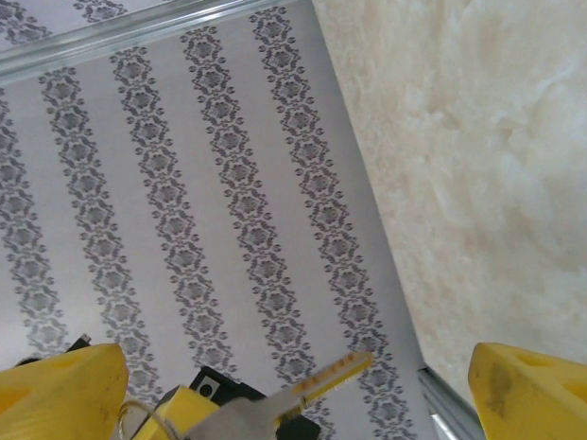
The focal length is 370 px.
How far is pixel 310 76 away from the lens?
67.8cm

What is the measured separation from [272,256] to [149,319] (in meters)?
0.24

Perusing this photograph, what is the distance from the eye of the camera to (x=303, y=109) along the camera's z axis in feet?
2.21

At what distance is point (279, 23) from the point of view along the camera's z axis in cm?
68.5

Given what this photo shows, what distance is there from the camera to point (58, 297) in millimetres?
658

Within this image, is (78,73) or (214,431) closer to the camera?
(214,431)

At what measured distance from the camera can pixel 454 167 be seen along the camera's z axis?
0.949 feet

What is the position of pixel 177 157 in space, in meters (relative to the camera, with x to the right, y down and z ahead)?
(-0.210, -0.113, 0.673)

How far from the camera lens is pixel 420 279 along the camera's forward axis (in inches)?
18.45

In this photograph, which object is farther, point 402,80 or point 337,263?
point 337,263

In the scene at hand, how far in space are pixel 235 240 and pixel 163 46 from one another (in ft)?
1.25

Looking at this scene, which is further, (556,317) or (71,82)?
(71,82)

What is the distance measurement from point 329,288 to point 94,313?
1.378 ft

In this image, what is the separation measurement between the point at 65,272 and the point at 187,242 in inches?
8.85

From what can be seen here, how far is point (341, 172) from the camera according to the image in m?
0.67

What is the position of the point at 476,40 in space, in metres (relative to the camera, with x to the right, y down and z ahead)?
(0.107, -0.105, 0.214)

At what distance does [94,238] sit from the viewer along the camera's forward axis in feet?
2.18
